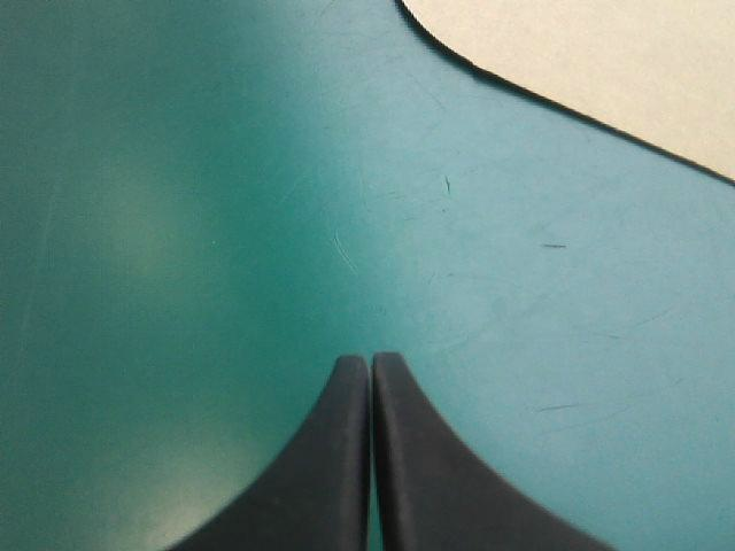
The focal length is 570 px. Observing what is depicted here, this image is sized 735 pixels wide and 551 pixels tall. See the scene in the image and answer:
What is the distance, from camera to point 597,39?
0.875ft

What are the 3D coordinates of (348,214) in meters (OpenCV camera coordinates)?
(-0.007, -0.015, 0.254)

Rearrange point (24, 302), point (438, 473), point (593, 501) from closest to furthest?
point (438, 473) < point (593, 501) < point (24, 302)

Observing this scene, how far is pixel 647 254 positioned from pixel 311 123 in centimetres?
15.8

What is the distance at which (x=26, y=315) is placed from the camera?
258 mm

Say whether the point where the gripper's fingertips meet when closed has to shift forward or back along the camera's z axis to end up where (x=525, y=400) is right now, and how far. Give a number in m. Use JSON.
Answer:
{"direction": "forward", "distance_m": 0.099}

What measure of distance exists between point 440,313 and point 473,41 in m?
0.135

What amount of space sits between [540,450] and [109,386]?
6.91 inches

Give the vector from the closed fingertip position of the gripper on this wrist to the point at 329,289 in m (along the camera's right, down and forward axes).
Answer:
(-0.016, -0.013, 0.123)

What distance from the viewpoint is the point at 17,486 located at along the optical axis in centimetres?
23.2

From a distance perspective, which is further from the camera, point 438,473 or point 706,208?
point 706,208

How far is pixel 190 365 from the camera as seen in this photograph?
240 millimetres

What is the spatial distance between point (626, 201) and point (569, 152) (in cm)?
3.2

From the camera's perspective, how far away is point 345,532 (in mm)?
61

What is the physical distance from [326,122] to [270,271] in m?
0.078

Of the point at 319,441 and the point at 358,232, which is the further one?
the point at 358,232

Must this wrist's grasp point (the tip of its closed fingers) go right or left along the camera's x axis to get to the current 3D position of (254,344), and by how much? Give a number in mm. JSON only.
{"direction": "left", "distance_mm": 48}

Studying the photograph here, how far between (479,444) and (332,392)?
0.136m

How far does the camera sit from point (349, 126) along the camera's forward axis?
270 millimetres

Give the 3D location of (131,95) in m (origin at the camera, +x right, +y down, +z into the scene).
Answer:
(-0.118, -0.077, 0.292)

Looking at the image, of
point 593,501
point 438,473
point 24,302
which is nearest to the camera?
point 438,473

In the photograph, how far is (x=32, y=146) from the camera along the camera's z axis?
0.949 feet

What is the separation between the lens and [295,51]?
0.288 m

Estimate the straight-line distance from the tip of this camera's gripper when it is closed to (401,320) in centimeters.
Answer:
11.6

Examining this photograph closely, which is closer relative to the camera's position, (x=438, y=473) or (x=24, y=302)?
(x=438, y=473)

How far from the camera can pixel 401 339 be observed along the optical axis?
0.232 metres

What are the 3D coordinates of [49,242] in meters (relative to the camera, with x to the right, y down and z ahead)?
(-0.147, -0.002, 0.269)
